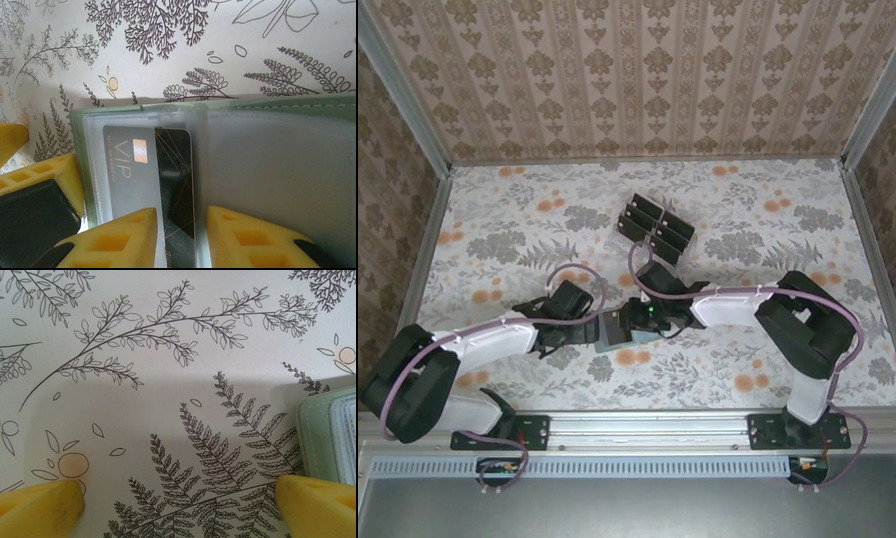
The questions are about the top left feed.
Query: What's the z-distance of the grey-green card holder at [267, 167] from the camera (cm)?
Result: Maybe 7.8 centimeters.
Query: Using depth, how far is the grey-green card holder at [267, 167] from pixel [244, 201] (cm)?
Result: About 1.7 centimeters.
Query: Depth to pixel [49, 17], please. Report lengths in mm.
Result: Around 146 millimeters.
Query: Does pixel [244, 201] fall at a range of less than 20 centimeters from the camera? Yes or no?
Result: Yes
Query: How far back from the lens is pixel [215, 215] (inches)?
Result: 3.2 inches, roughly.
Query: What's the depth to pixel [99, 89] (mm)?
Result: Estimated at 128 millimeters.
